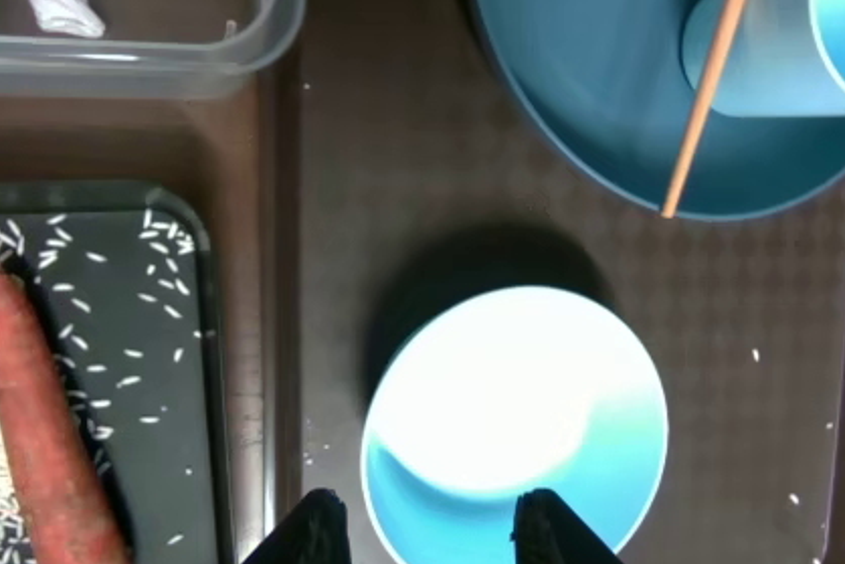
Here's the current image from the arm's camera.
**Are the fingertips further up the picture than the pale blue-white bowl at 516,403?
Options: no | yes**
no

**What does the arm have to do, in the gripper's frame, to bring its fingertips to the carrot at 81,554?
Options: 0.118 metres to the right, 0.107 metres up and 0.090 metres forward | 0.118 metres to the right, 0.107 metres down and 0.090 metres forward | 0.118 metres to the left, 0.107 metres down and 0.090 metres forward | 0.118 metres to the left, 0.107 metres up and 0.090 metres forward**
0.118 metres to the left, 0.107 metres down and 0.090 metres forward

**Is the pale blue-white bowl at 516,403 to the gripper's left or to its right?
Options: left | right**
right

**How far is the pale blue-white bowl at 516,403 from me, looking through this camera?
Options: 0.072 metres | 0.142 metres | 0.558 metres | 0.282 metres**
0.282 metres

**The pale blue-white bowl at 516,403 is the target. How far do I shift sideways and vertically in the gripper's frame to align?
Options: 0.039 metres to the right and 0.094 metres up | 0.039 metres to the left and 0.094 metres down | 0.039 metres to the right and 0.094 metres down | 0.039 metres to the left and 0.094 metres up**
0.039 metres to the right and 0.094 metres down

